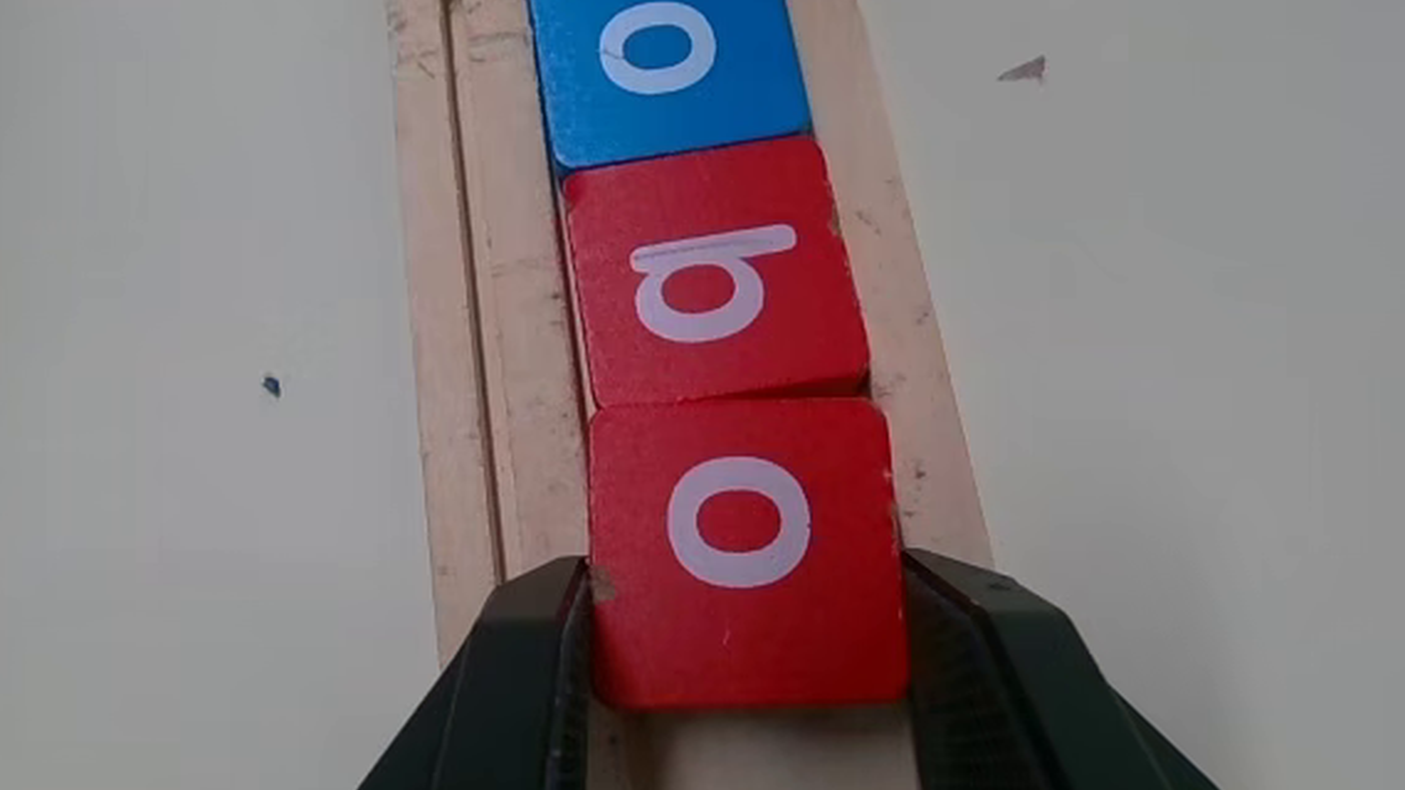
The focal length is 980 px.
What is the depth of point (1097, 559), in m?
0.109
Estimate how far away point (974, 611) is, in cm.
7.9
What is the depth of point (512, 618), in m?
0.081
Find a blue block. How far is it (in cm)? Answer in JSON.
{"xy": [630, 16], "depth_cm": 11.4}
